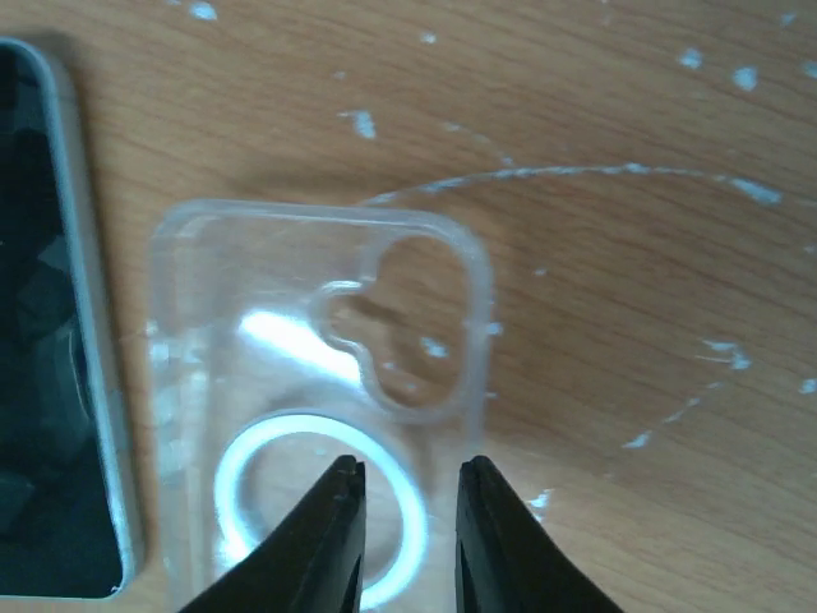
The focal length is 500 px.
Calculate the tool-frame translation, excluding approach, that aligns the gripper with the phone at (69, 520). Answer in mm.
left by 96 millimeters, down by 44 millimeters

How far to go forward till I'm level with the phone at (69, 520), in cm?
2.3 centimeters

